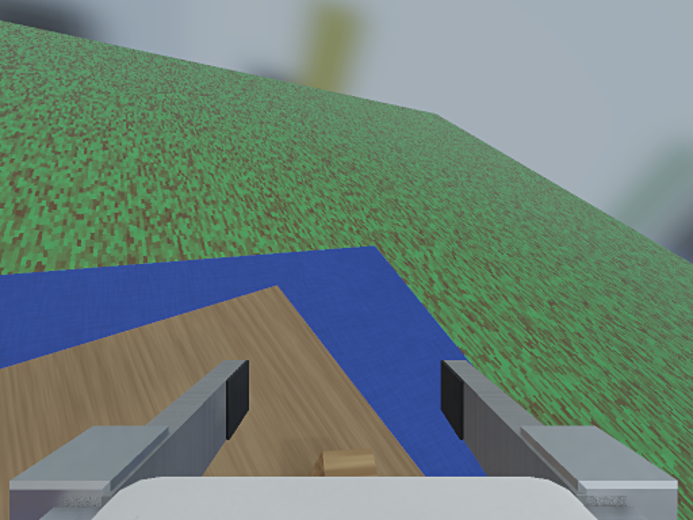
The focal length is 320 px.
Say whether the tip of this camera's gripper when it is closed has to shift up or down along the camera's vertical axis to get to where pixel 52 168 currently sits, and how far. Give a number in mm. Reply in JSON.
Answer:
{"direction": "up", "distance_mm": 479}

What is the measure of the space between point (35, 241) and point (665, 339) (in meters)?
3.118

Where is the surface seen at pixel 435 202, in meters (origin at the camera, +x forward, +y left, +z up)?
(2.518, -0.690, 0.448)

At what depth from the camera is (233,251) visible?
1411 millimetres

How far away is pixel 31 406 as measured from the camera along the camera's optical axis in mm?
229

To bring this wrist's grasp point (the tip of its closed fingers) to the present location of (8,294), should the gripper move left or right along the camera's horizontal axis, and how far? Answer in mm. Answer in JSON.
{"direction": "left", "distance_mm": 301}

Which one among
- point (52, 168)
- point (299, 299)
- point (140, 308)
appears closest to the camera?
point (140, 308)

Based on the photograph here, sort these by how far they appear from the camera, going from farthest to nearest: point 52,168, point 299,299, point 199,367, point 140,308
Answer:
point 52,168 → point 299,299 → point 140,308 → point 199,367

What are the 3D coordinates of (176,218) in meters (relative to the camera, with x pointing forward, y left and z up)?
(1.470, 0.771, 0.187)

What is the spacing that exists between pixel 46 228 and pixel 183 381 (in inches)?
54.23

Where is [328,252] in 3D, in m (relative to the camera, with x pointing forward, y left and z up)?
(0.477, 0.027, 0.011)

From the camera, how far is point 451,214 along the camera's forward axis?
7.954 feet

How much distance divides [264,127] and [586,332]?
265.0 cm

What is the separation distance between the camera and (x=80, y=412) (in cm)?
23.4

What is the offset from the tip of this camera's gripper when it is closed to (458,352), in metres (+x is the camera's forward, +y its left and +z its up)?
(0.244, -0.137, -0.055)

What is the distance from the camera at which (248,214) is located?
1.659m

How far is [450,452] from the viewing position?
294 mm

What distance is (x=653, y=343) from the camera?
182.9cm

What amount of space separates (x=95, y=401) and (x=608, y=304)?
8.460 ft

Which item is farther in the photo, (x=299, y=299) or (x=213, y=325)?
(x=299, y=299)

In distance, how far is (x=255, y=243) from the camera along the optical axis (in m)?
1.497

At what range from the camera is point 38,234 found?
1176 mm

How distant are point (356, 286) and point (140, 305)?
247 millimetres

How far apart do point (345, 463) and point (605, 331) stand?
2.131m

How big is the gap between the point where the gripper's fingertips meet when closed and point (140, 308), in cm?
26.1

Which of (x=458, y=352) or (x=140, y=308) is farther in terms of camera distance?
(x=458, y=352)
